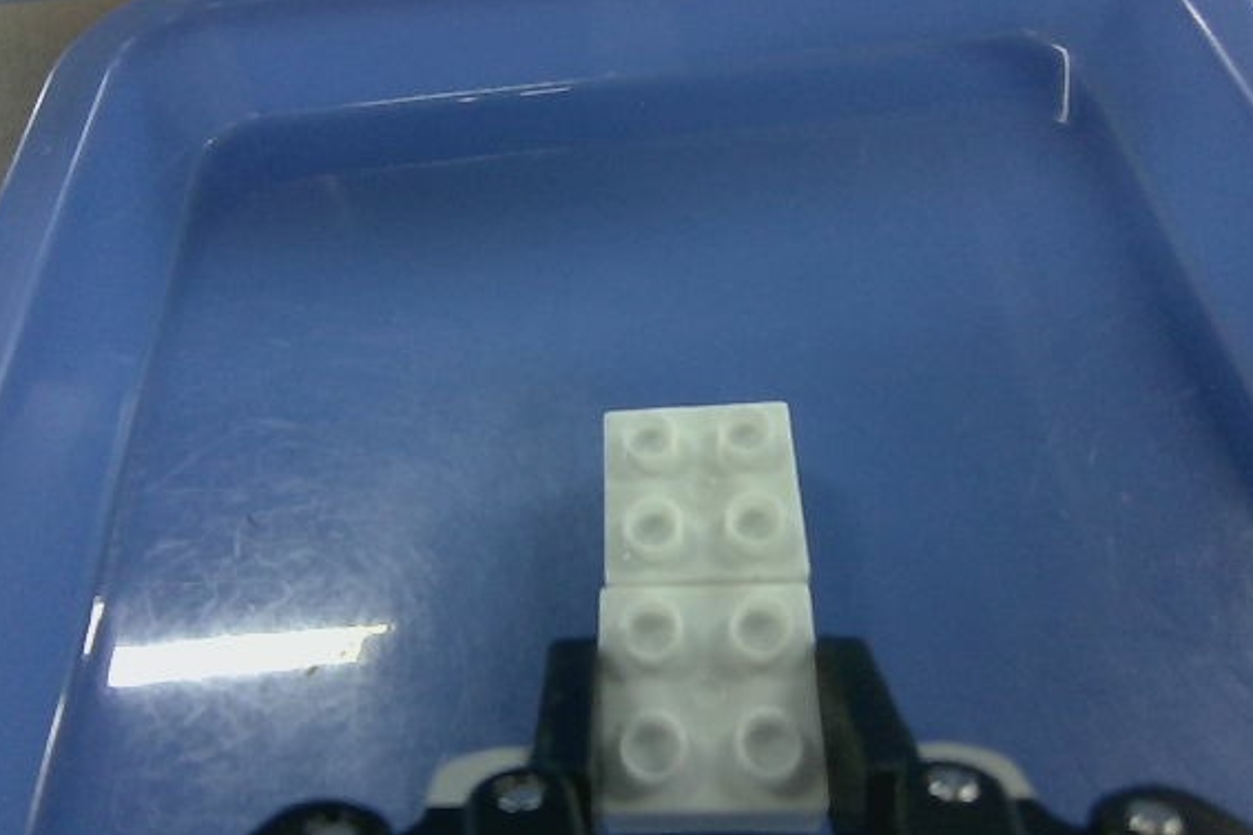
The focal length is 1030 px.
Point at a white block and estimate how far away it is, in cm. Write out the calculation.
Location: (702, 481)
Endpoints: (606, 495), (799, 492)
Size in pixels = √((799 - 606)² + (495 - 492)²) = 193 px
Actual size ≈ 3.1 cm
Depth = focal length × actual size / size in pixels = 1030 × 3.1 / 193 = 16.5 cm
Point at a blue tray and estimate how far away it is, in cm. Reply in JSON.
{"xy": [959, 171], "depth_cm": 23.3}
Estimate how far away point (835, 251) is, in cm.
22.2
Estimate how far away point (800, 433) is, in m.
0.195
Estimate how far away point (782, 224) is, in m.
0.228
